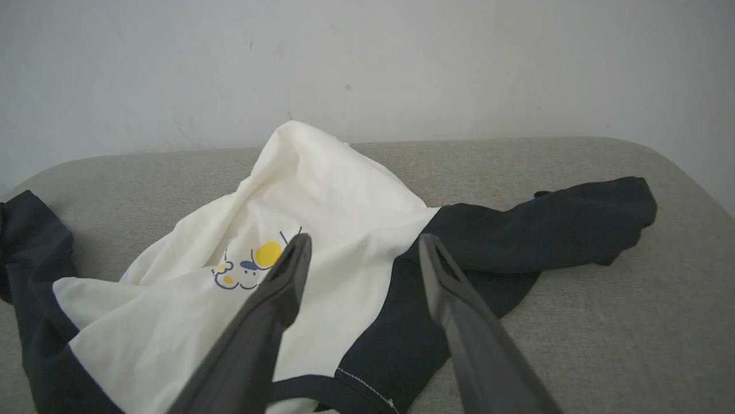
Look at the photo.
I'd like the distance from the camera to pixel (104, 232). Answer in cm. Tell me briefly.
The camera is separated from pixel (104, 232) by 31.1cm.
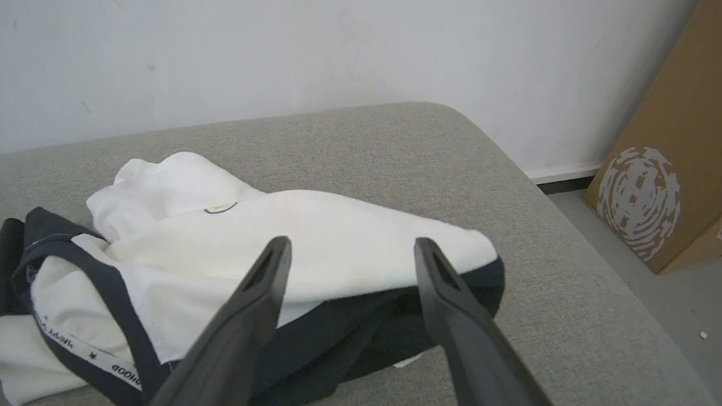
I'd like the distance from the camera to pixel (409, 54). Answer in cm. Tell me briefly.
The camera is separated from pixel (409, 54) by 55.3cm.
